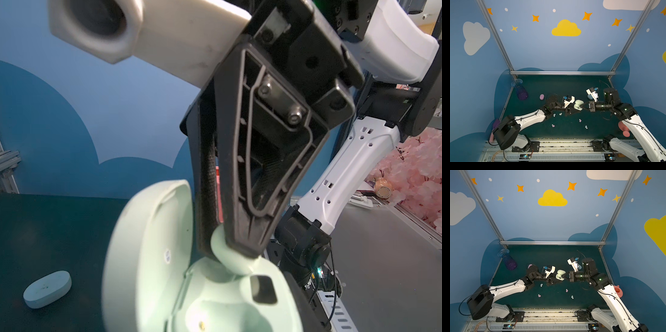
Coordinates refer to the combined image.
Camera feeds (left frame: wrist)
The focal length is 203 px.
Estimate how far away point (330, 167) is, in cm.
34.9
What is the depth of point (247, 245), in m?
0.072
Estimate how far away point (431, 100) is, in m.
0.300
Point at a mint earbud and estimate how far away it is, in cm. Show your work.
Position in the image: (234, 263)
Edges: (212, 235), (252, 271)
Span in pixels = √((252 − 212)² + (271 − 235)²) = 54 px
True span ≈ 1.9 cm
Depth = focal length × true span ÷ span in pixels = 203 × 1.9 ÷ 54 = 7.1 cm
